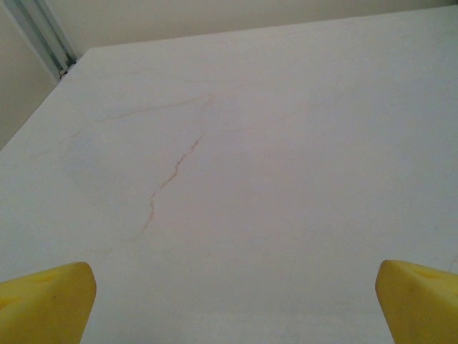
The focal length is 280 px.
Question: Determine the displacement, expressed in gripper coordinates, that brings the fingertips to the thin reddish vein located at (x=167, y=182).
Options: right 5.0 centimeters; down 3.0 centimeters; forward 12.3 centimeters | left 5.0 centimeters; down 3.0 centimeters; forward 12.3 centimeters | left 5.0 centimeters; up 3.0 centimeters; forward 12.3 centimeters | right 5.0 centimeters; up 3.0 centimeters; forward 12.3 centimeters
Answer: left 5.0 centimeters; down 3.0 centimeters; forward 12.3 centimeters

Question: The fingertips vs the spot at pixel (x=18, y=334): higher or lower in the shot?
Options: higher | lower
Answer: higher

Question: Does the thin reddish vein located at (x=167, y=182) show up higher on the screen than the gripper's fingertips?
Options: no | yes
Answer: yes

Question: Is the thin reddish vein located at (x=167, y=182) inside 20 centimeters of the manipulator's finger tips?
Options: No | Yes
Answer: Yes

